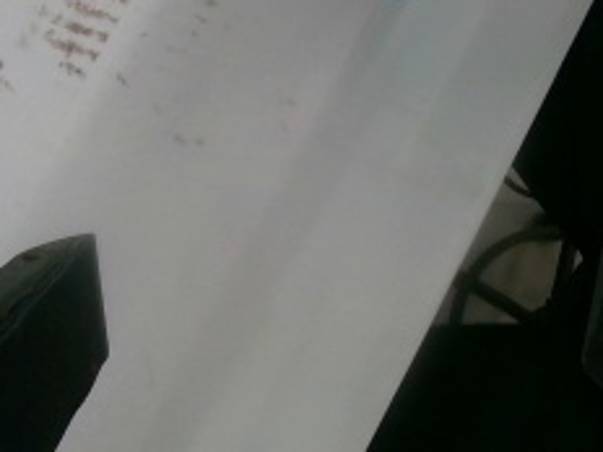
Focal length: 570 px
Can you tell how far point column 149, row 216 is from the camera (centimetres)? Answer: 29.6 centimetres
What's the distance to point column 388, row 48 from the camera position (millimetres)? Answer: 309 millimetres
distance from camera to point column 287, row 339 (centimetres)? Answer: 29.7 centimetres
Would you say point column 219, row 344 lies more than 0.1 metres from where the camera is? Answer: yes
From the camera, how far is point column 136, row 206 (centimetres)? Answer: 29.5 centimetres
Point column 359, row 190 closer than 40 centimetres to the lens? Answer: yes
